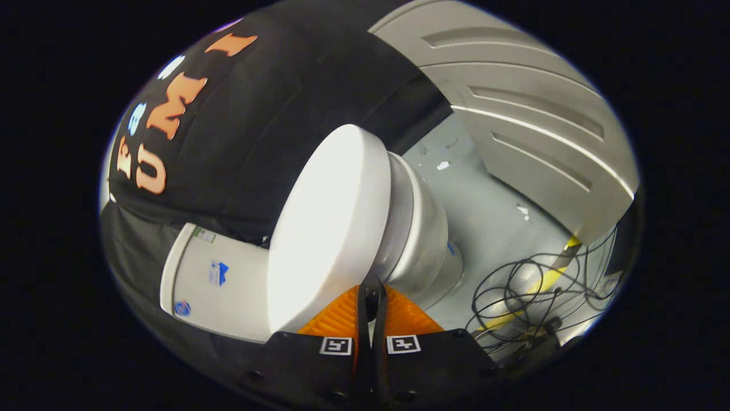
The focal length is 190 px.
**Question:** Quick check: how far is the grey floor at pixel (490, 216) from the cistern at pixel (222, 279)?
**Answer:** 31.6 inches.

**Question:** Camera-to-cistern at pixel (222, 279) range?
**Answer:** 13.3 inches.

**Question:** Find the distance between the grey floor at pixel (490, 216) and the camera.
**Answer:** 19.8 inches.

